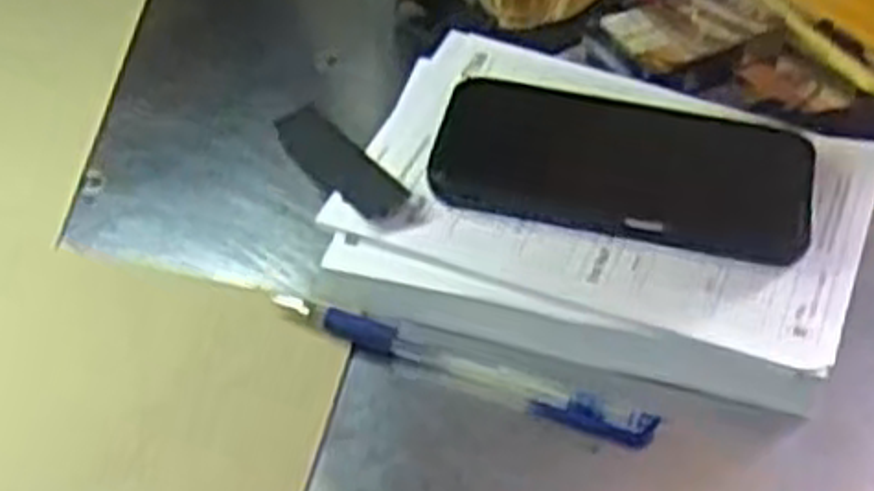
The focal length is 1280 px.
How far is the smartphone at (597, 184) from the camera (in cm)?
56.9
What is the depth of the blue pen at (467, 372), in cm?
51.3
